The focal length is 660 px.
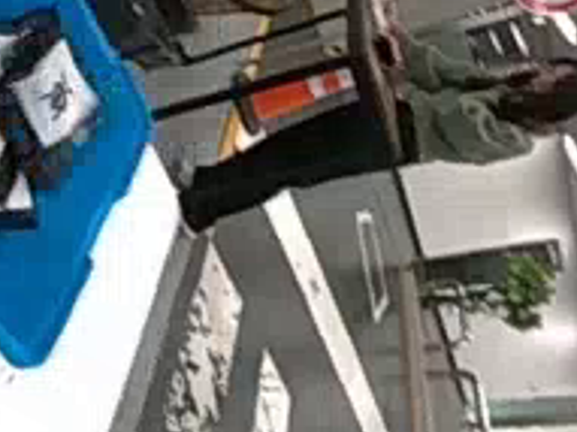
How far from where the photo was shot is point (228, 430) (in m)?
2.697

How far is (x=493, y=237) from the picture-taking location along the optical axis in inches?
282.12

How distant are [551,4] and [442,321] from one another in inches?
171.24

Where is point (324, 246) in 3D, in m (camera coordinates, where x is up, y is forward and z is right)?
(-0.203, 4.741, 0.235)

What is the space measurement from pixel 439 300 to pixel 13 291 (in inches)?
276.86

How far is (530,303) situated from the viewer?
23.174 feet

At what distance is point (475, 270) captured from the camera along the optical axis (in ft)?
23.585

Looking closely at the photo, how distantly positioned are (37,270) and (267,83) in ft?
4.580

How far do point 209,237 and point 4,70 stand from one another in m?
2.484

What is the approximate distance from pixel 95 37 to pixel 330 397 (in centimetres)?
385.8

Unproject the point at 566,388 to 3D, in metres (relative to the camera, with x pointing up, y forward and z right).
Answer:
(-1.644, 6.939, 2.639)

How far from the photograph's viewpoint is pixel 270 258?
3.667 metres

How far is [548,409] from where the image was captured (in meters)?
6.925

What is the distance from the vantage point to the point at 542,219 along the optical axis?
23.117ft

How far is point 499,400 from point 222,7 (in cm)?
618.5

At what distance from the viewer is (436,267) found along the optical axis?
729.0cm

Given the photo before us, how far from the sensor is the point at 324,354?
425.1cm

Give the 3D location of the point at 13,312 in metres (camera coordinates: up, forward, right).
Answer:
(-0.067, 0.432, -0.188)
